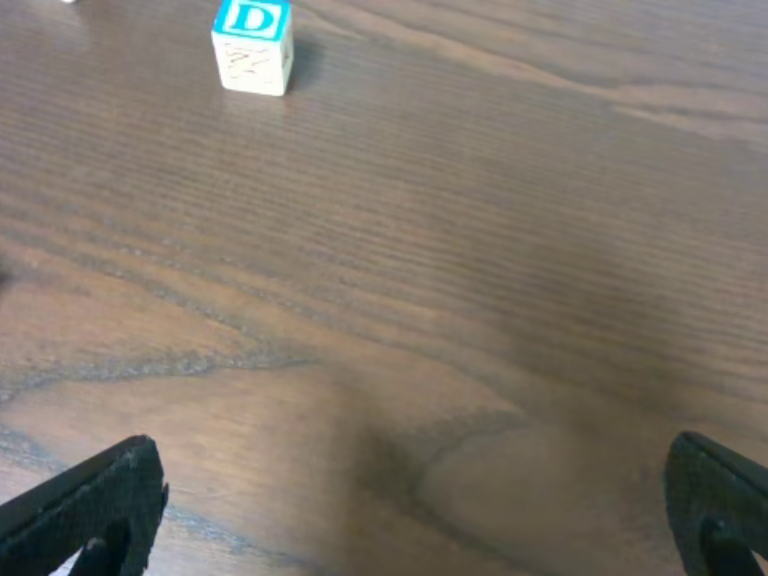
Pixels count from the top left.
[INFO] distance from camera to the block at (253,29): 224 millimeters
[INFO] fingertip line-up move for the block at (253,29): 67 millimeters to the left, 79 millimeters up
